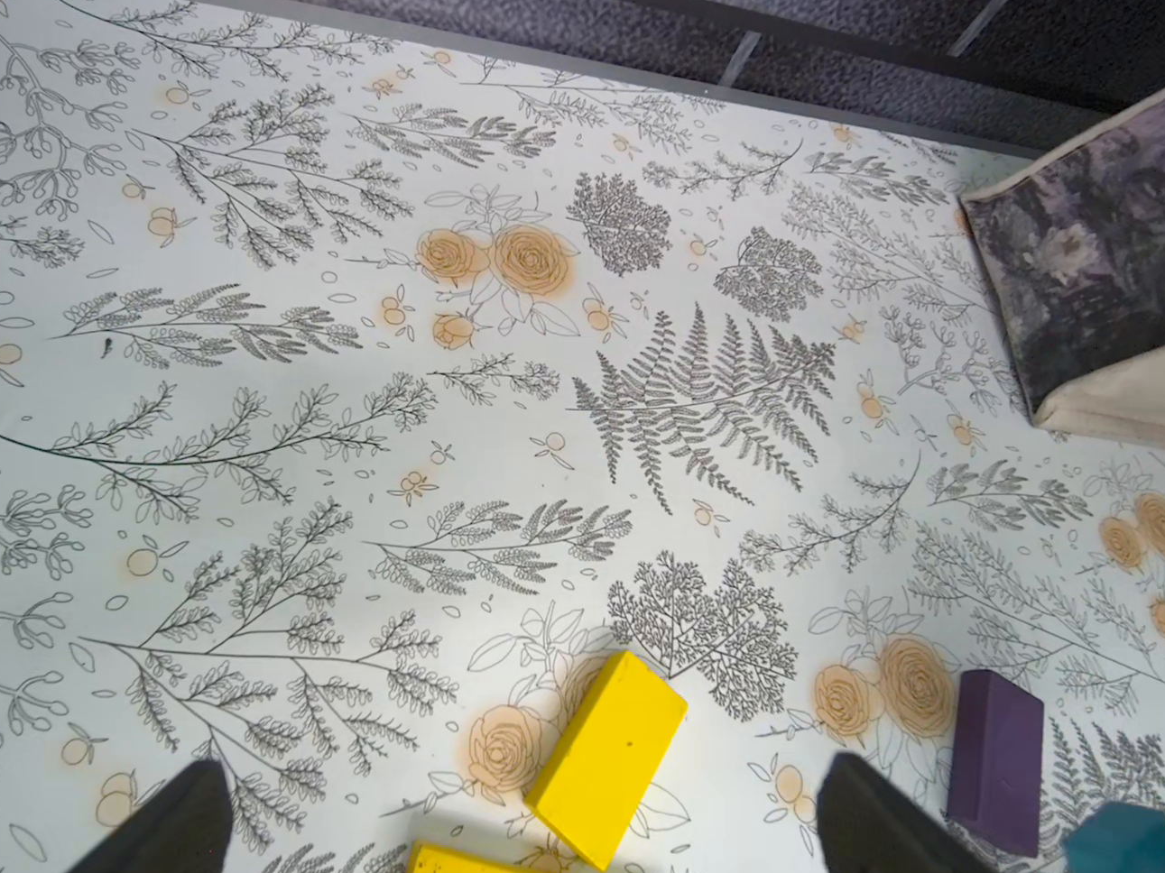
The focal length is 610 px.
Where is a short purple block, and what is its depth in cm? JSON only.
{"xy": [996, 750], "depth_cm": 25.1}
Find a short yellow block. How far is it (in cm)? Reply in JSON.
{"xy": [587, 792], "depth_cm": 20.5}
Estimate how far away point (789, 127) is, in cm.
39.0
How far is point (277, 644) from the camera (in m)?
0.209
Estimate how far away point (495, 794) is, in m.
0.211
